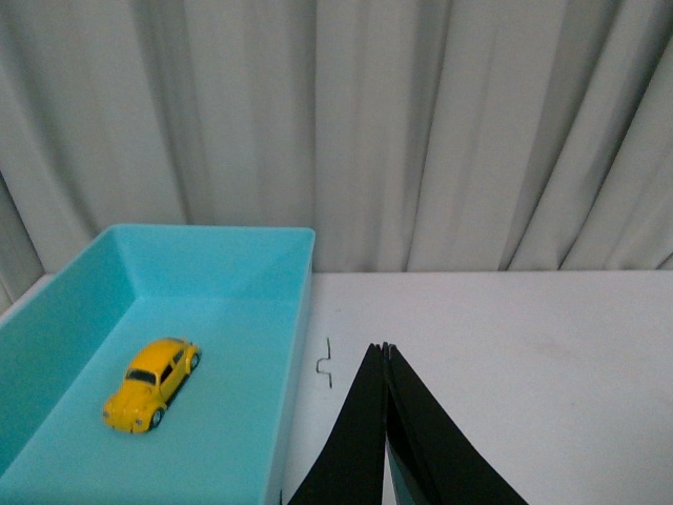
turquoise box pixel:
(300, 316)
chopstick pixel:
No chopstick visible
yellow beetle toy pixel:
(150, 383)
